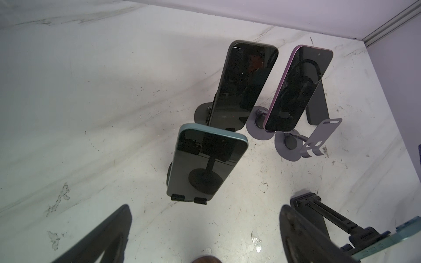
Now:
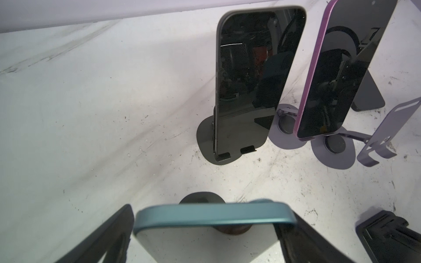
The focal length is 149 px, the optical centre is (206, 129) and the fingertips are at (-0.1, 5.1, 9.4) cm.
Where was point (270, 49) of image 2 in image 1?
[263, 61]
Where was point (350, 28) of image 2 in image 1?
[316, 62]
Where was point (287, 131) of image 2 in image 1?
[260, 126]
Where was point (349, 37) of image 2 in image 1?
[314, 68]
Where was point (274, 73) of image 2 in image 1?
[259, 82]
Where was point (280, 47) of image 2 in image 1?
[269, 63]
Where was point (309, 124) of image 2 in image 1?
[273, 122]
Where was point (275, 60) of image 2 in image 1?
[262, 72]
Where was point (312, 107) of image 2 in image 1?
[276, 110]
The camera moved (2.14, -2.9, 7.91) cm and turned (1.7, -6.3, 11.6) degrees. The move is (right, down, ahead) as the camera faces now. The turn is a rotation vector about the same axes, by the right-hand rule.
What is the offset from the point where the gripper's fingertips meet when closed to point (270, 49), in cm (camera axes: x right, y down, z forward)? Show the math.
Match in image 1: (263, 61)
Lens distortion: small, but non-square pixels can throw off triangulation
Depth ~ 12.1 cm
Right of the camera ~ 5.2 cm
Down from the camera ~ -6.1 cm
From the fingertips = (right, down, depth) - fingertips = (5.2, -6.1, 12.1) - (-0.1, 5.1, 9.4) = (5.3, -11.2, 2.7) cm
Is that point where the fingertips would close? no
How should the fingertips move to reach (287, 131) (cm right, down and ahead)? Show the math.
Match in image 1: (260, 126)
Lens distortion: small, but non-square pixels can throw off triangulation
Depth ~ 26.3 cm
Right of the camera = (x - centre x) * depth / focal length = (287 - 206) * 26.3 / 149 = 14.3 cm
Down from the camera = (y - centre y) * depth / focal length = (131 - 129) * 26.3 / 149 = 0.4 cm
From the fingertips = (right, down, depth) - fingertips = (14.3, 0.4, 26.3) - (-0.1, 5.1, 9.4) = (14.4, -4.7, 16.9) cm
Is that point where the fingertips would close? no
